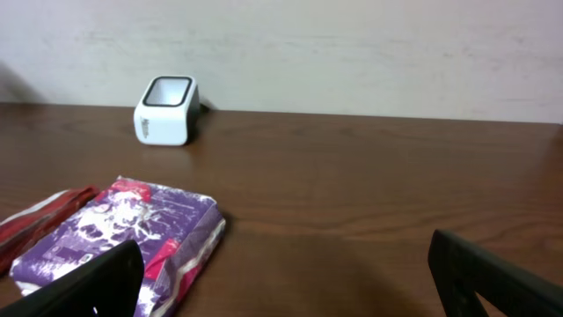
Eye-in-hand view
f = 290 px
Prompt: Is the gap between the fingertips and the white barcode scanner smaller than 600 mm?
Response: Yes

